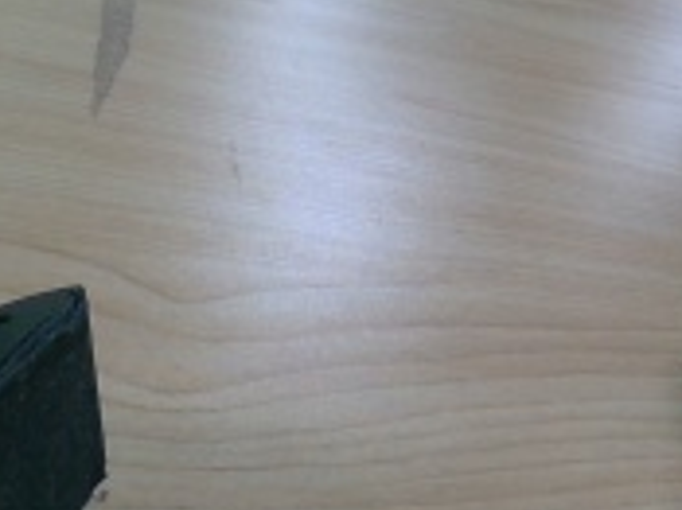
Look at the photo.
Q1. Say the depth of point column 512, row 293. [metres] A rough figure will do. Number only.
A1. 0.21

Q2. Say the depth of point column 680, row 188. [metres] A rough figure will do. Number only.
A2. 0.28

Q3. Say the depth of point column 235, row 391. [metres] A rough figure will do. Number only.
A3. 0.16

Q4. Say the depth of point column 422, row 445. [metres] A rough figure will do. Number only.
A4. 0.16

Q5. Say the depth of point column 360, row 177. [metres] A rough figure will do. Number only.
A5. 0.23

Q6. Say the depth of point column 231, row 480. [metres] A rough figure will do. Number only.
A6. 0.14

